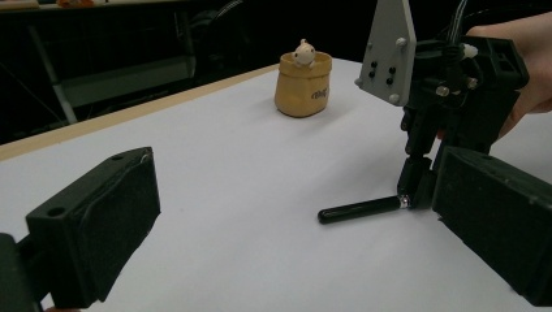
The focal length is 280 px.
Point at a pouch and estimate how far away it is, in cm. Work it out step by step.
Position in the image: (303, 83)
Endpoints: (277, 84), (328, 84)
Size in the image = 328 - 277 = 51 px
Physical size ≈ 7.3 cm
Depth = focal length × physical size / size in the image = 280 × 7.3 / 51 = 40.1 cm
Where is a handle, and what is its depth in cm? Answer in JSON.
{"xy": [358, 211], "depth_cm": 24.4}
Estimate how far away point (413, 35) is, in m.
0.172
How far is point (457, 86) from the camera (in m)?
0.182
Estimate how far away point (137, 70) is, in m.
1.542
